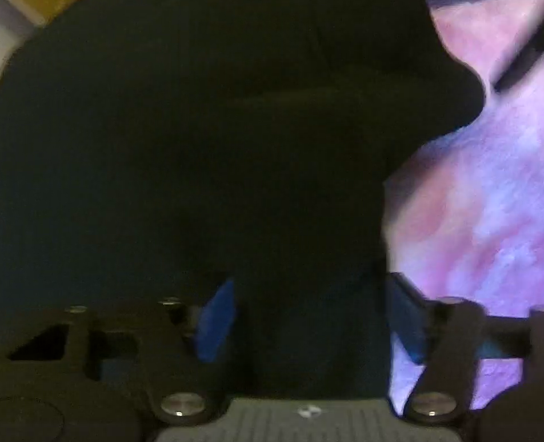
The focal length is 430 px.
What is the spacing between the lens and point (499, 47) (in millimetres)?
187

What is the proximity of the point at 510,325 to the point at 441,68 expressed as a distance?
0.410 feet

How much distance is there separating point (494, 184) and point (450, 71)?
5.4cm

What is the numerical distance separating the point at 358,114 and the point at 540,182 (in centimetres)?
8.1

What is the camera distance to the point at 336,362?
153 millimetres

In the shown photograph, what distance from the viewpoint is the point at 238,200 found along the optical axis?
15.3 centimetres

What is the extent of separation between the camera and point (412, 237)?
168mm

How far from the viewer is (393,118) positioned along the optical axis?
15.9cm

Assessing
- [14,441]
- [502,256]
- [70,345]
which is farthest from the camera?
[502,256]

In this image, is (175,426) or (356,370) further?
(356,370)

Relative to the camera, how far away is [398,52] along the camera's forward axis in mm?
170

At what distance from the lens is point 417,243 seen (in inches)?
6.53

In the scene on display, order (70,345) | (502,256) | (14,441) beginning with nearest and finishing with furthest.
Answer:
(14,441) < (70,345) < (502,256)

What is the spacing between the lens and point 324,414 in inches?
2.49

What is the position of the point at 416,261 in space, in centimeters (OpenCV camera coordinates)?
(5.7, 1.7, 16.4)

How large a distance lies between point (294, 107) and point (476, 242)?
88mm

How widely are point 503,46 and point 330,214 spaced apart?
5.39 inches

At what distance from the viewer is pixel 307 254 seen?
0.151 metres

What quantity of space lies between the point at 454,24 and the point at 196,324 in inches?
8.14

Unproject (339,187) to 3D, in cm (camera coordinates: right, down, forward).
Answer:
(2.4, -1.2, 15.2)

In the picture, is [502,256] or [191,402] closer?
[191,402]

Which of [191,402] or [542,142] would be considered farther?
[542,142]

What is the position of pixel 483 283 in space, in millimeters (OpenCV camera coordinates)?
(79, 25, 147)
